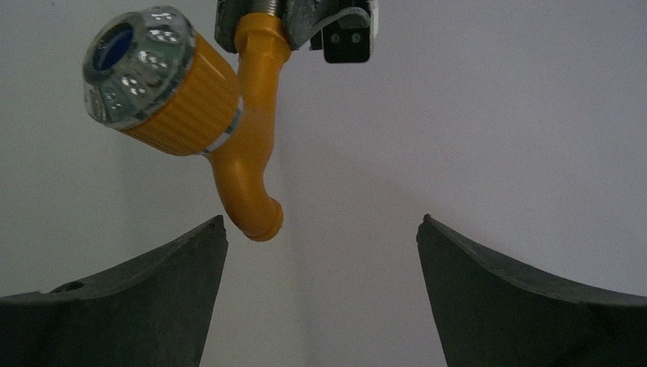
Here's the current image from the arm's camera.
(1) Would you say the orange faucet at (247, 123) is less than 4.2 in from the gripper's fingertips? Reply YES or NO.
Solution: YES.
